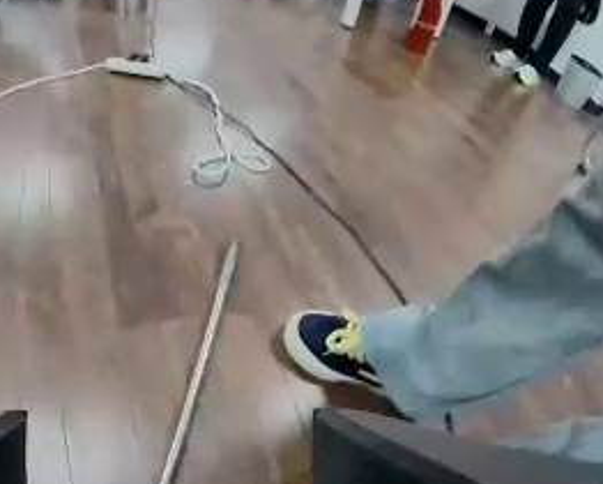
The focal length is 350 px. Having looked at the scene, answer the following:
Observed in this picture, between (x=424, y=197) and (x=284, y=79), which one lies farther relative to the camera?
(x=284, y=79)

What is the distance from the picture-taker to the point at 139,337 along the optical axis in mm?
459

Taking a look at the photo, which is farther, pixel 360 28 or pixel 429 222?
pixel 360 28

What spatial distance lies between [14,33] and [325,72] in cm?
131.5

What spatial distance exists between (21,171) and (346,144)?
2.563 ft

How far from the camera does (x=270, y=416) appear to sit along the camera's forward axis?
0.456 m

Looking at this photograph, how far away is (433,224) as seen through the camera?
0.793 m

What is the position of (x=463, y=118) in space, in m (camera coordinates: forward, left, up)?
(1.189, -0.563, 0.405)

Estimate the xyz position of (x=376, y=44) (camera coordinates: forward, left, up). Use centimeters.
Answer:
(146.3, -36.2, 83.3)

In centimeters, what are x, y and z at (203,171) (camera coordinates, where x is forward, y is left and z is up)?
(71.0, 20.0, 15.2)

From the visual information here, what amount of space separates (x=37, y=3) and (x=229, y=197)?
180.6cm

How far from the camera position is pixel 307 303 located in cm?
58.3

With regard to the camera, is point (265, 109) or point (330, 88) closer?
point (265, 109)

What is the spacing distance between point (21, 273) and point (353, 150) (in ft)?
2.578

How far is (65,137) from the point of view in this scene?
677 millimetres

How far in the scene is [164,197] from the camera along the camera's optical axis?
2.095 ft

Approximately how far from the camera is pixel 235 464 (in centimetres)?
40.3

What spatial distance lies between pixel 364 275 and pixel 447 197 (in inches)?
14.37

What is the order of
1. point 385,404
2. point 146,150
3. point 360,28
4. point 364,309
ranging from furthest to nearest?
point 360,28 → point 146,150 → point 364,309 → point 385,404

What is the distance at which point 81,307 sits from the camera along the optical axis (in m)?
0.454

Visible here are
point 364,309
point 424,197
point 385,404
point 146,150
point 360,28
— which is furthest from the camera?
point 360,28

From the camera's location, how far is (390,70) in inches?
50.95

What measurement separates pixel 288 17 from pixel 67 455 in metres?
1.776
